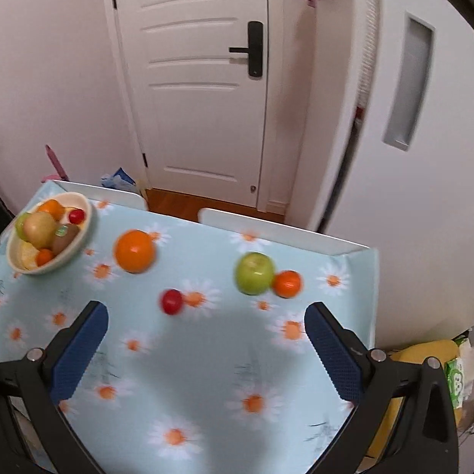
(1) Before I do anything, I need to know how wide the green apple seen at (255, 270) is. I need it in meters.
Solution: 0.048 meters.
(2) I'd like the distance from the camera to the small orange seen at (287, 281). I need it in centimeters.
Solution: 27.7 centimeters.
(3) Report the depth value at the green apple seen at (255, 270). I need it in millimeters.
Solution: 272 millimeters.
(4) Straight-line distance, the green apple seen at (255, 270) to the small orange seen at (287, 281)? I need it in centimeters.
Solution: 4.6 centimeters.
